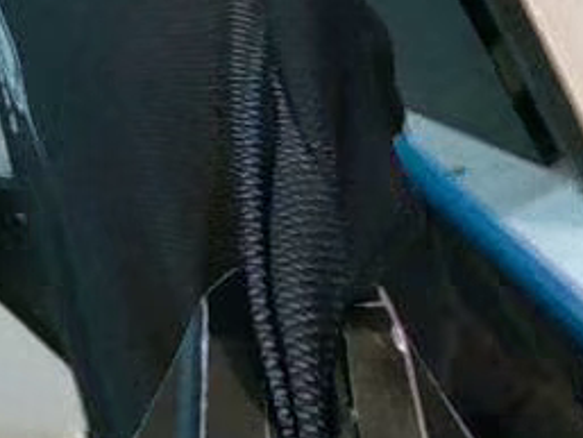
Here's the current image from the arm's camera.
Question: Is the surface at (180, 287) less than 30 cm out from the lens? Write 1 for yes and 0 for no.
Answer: 1

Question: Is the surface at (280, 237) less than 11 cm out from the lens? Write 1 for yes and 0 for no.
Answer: 1

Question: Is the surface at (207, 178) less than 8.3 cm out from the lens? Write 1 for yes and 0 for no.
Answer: 0

